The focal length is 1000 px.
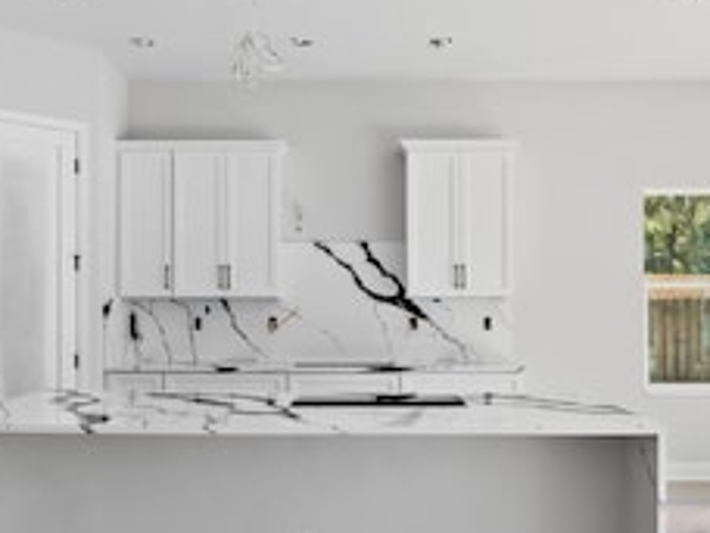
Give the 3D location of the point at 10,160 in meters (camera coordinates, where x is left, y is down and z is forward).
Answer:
(1.94, -0.59, 5.69)

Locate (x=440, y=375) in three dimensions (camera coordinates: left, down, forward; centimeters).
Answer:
(-54, 69, 634)

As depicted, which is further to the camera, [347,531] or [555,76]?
[555,76]

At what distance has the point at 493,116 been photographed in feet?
22.7

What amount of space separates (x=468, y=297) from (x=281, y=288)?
1.26m

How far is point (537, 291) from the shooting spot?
6.85 m

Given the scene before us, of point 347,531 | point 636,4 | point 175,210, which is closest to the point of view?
point 347,531

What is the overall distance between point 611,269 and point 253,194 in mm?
2492

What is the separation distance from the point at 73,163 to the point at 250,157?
44.6 inches

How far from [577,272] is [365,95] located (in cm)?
189

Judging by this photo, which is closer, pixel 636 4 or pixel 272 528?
pixel 272 528

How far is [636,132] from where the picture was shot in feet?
22.8

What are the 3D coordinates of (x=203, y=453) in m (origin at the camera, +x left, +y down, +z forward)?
(0.54, 0.68, 3.60)

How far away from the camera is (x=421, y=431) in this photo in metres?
3.22

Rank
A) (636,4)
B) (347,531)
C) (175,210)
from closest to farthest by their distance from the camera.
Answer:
(347,531)
(636,4)
(175,210)

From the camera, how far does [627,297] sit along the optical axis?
6.88m

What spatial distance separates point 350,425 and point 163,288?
3.38 metres

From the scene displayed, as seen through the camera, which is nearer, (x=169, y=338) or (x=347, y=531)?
(x=347, y=531)

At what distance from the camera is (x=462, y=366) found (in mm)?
6470

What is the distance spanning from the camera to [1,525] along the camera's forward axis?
143 inches

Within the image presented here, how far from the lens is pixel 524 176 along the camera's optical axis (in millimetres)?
6900

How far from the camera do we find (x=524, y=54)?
20.4 feet

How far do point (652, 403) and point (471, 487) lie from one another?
365 cm
